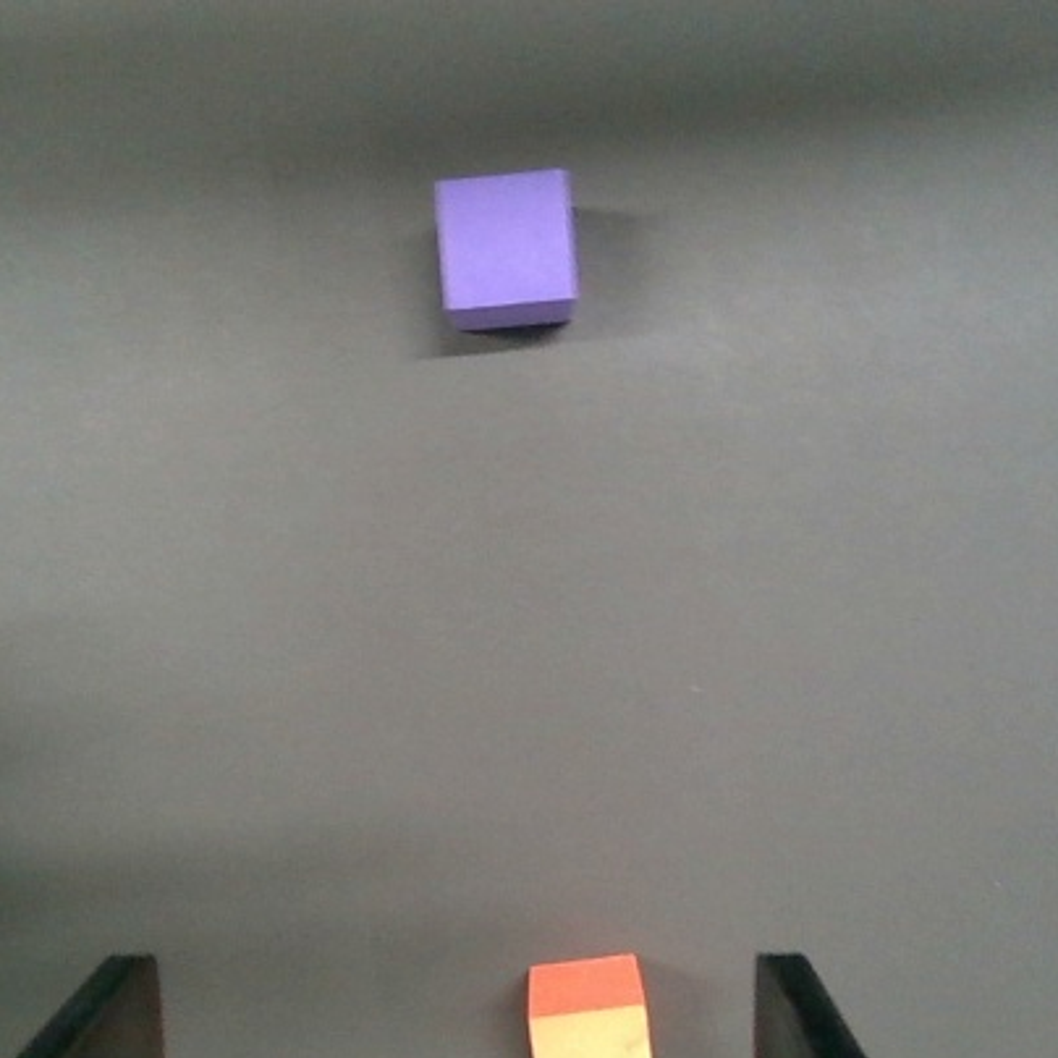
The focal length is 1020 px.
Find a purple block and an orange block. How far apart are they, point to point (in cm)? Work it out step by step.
Purple block: pixel (504, 250), depth ≈ 48.5 cm
Orange block: pixel (595, 1040), depth ≈ 53.1 cm
Offset across the image ≈ 40.1 cm
Depth offset = 53.1 - 48.5 = 4.6 cm
Straight-line distance = √(offset across the image² + depth offset²) = √(40.1² + 4.6²) = 40.4 cm
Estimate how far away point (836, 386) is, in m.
0.538
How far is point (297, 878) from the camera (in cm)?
58.0
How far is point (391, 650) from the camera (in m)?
0.562
